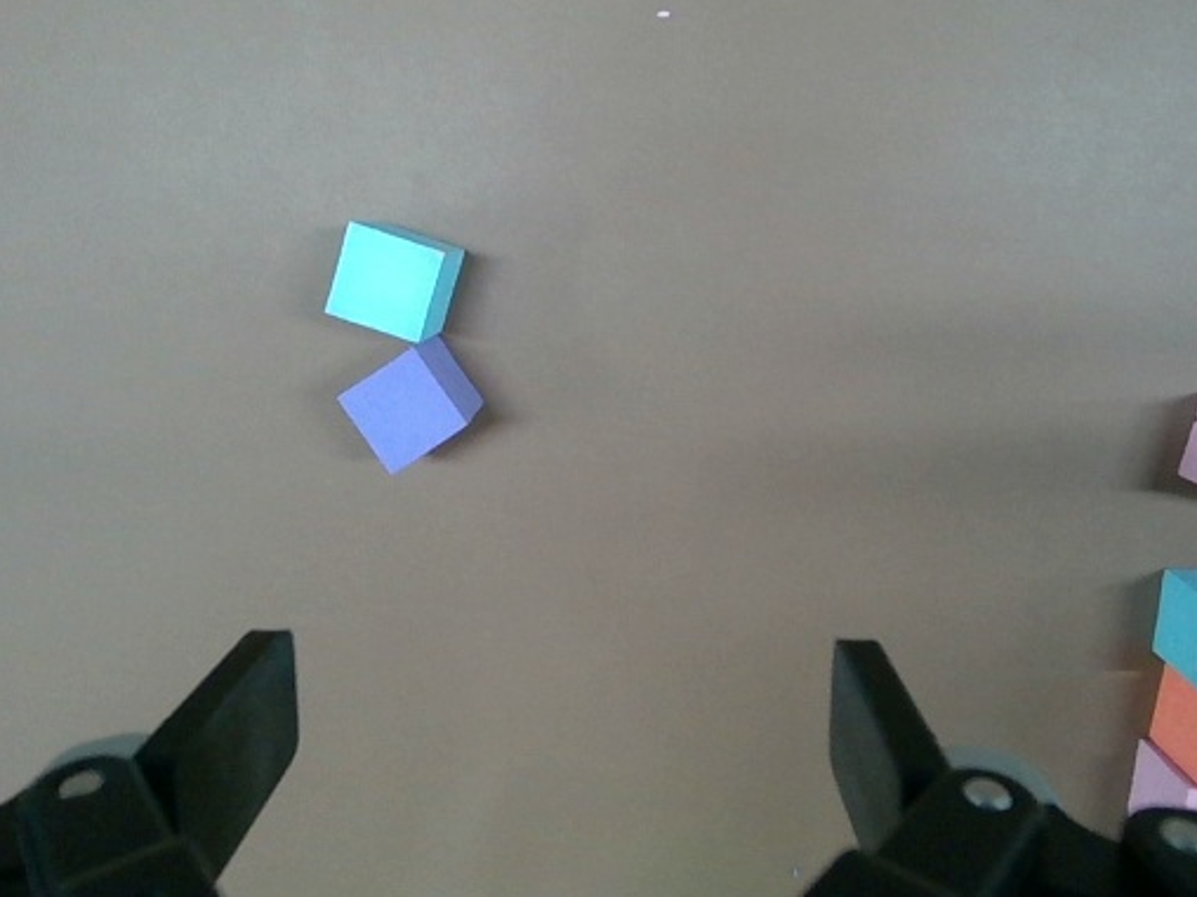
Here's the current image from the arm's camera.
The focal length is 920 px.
### Do you know how wide the purple block near (418, 401) is?
75 mm

### Camera distance of the purple block near (418, 401)?
563 mm

